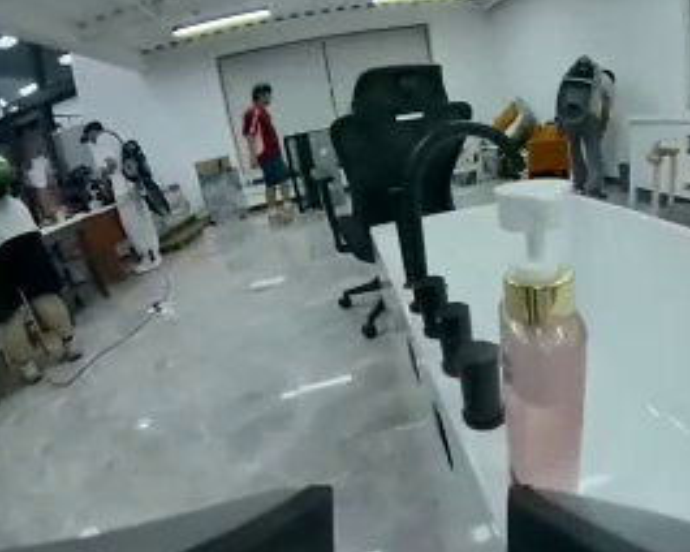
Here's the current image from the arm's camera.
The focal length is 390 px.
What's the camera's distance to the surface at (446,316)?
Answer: 42.6 cm.
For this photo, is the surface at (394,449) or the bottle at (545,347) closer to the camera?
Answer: The bottle at (545,347).
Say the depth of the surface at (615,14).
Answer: 286.8 cm.
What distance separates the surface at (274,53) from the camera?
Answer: 498.3 cm.
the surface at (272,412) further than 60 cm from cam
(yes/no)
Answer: Yes.
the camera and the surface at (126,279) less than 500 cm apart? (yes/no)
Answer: Yes.
